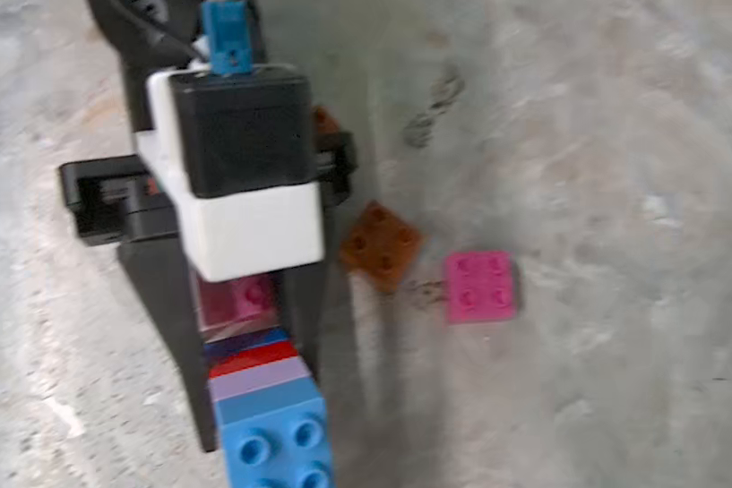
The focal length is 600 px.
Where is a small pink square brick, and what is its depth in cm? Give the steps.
Pixel: (476, 273)
Opposite edges: (446, 288), (513, 284)
Size in pixels = √((513 − 446)² + (288 − 284)²) = 67 px
True size ≈ 3.2 cm
Depth = focal length × true size ÷ size in pixels = 600 × 3.2 ÷ 67 = 28.7 cm
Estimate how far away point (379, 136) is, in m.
0.320
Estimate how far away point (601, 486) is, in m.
0.292
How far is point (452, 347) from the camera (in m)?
0.299
